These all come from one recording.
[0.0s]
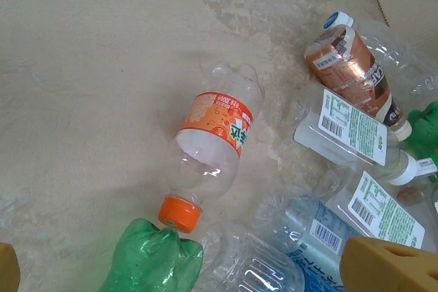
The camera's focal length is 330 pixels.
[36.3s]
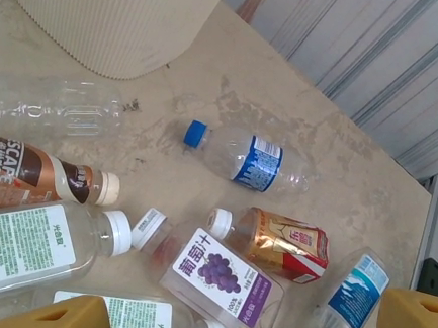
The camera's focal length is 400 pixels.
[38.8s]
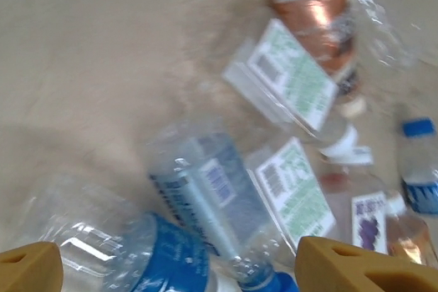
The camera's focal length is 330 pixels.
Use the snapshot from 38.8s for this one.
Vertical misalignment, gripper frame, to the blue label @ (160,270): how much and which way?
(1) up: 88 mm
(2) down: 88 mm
(2) down: 88 mm
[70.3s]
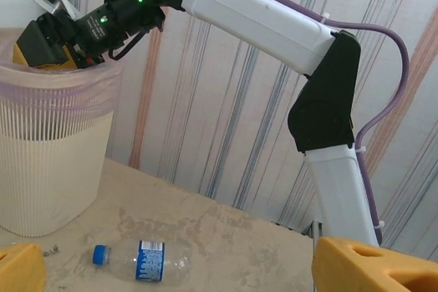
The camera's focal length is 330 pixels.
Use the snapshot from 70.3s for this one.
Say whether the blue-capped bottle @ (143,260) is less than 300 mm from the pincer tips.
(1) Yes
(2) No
(2) No
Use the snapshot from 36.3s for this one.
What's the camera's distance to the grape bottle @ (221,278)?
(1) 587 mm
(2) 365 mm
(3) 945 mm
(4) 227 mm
(2) 365 mm
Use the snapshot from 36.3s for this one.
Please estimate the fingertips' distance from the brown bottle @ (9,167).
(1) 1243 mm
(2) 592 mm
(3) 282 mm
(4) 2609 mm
(3) 282 mm
